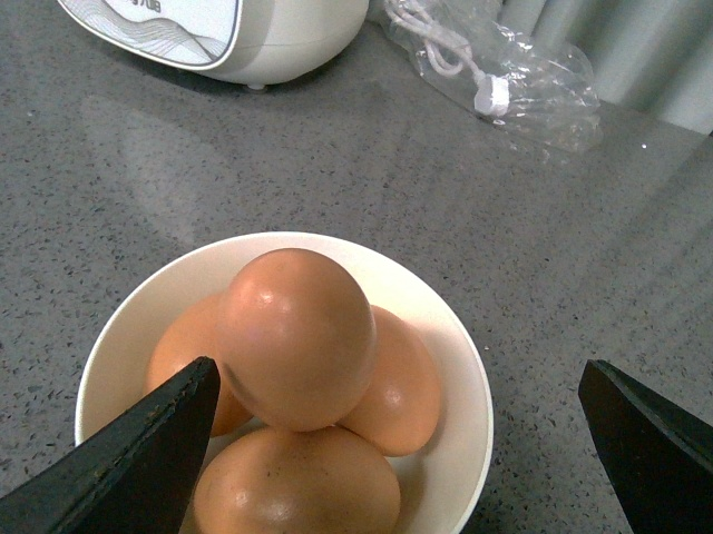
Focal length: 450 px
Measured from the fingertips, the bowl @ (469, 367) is 5.4 cm away.
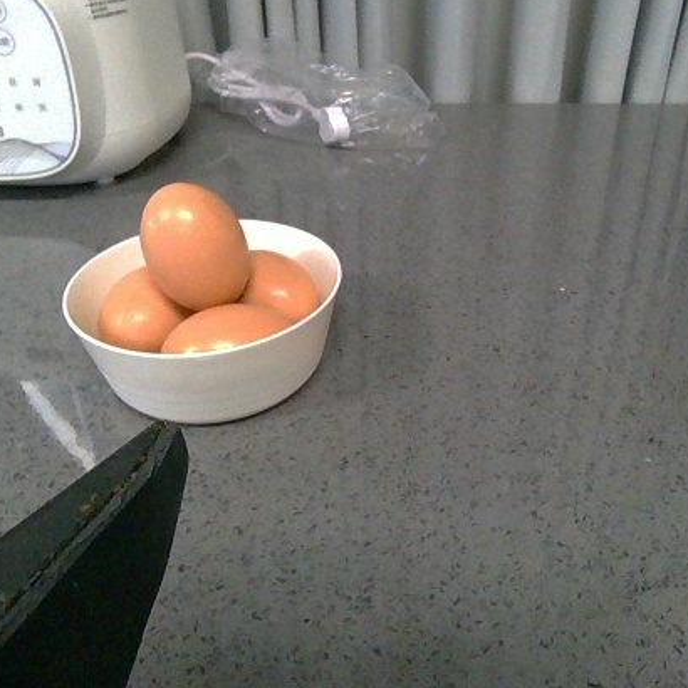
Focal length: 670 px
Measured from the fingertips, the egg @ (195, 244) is 19.4 cm away.
